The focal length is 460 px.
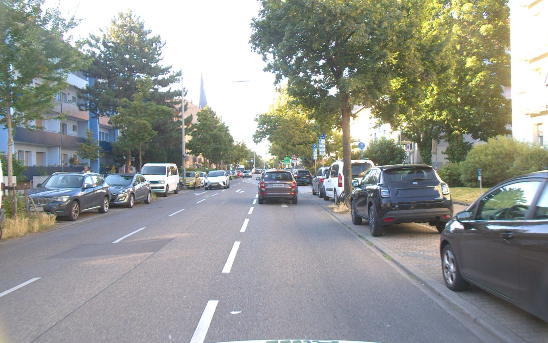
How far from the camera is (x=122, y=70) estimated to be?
126 ft

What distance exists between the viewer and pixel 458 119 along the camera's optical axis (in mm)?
31434

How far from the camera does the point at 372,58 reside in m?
14.2

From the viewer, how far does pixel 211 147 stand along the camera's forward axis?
6083 cm

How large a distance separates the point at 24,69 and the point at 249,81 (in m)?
23.2

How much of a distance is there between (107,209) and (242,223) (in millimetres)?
8055

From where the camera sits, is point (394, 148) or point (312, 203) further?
point (394, 148)

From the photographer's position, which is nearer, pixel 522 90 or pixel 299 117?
pixel 522 90

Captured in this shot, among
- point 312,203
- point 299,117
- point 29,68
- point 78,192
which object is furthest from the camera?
point 299,117

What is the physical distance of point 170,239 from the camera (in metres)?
10.1

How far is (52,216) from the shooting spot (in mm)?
14385

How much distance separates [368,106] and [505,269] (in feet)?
42.5

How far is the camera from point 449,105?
31.6m

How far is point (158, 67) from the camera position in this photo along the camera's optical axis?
40.1 metres

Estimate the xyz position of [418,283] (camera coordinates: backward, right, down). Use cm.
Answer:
(-632, 192, 150)

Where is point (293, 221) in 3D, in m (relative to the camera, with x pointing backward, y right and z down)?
(-13.52, 0.44, 1.48)

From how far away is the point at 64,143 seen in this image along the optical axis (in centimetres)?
4115

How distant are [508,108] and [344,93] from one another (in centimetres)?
1734

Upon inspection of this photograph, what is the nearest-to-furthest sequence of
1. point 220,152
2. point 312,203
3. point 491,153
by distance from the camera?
point 312,203, point 491,153, point 220,152

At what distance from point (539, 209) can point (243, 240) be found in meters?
6.19

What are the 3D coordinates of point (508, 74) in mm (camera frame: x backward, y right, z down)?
(-28560, 14262, -5545)

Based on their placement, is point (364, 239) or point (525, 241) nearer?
point (525, 241)

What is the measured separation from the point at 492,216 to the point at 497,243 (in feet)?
1.76
